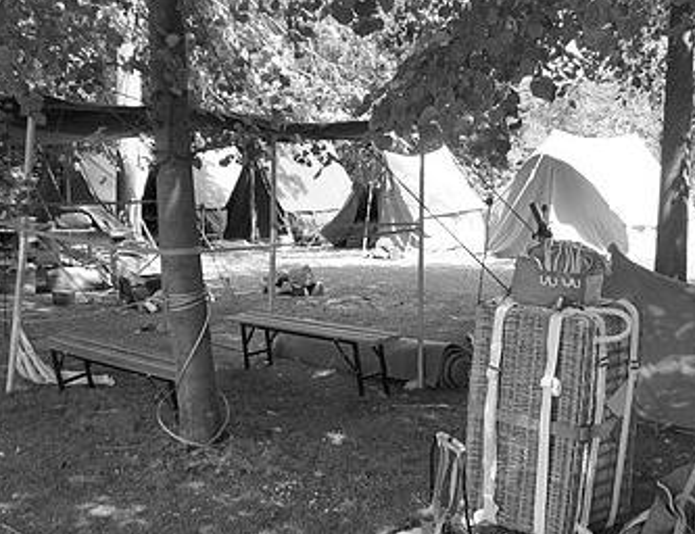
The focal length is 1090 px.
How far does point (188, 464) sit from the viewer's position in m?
7.04

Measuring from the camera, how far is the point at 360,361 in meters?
9.04

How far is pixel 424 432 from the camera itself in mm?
7847

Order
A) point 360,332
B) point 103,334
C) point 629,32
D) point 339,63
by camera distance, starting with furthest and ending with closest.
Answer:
point 339,63 → point 103,334 → point 360,332 → point 629,32

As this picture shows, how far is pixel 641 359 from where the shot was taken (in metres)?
8.17

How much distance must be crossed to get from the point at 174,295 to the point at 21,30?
6.63 ft

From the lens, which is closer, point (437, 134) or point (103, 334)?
point (437, 134)

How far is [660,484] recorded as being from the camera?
199 inches

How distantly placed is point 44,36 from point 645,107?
4218cm

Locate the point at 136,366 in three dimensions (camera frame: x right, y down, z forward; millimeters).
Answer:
(-1519, 726, 8089)

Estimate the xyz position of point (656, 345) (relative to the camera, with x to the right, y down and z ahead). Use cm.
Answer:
(237, 60, 823)

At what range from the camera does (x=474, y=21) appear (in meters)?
5.95

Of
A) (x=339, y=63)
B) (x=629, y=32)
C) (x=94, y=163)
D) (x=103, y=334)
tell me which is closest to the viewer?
(x=629, y=32)

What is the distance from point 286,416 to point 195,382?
3.41 feet

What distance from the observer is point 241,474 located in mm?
6886

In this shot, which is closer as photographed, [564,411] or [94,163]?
[564,411]

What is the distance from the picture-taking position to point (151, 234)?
2064 cm

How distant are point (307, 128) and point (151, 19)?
121 inches

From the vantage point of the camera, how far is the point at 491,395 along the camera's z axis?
5737 millimetres

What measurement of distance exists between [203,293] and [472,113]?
2.57 m

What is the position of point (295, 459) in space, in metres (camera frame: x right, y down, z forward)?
(-0.34, 1.26, 7.15)

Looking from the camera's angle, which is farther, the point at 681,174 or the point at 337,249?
the point at 337,249

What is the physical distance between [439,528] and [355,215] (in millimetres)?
16424
